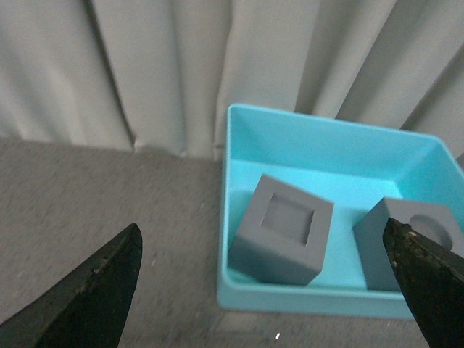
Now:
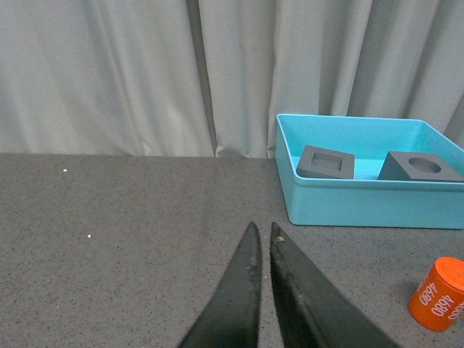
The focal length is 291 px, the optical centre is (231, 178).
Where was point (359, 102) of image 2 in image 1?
[359, 99]
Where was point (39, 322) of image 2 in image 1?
out of view
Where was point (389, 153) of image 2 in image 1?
[384, 200]
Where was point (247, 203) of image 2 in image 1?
[161, 253]
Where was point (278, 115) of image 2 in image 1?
[231, 107]
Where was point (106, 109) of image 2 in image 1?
out of view
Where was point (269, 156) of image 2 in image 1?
[215, 158]
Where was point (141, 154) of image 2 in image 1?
[15, 135]
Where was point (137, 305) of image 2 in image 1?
out of view
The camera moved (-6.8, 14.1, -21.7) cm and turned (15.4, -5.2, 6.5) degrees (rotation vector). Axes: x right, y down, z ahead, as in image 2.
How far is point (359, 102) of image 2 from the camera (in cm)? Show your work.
Same point in image 1: (359, 99)
Lens distortion: small
With the camera's turn undone = (359, 99) rotated by (-15.4, 5.2, -6.5) degrees = (380, 162)
Shift in y = 162 - 102 = 60 px
Pixels from centre = 162 - 178 = -16 px
Depth = (focal length * move down - pixels from centre * move ahead) / shift = (291 * 14.1 - (-16) * (-21.7)) / 60 = (4103.1 - 347.2) / 60 = 3755.9 / 60 = 62.6 cm
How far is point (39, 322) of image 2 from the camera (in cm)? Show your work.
Same point in image 1: out of view, so can't triangulate
Estimated depth ~ 33.6 cm
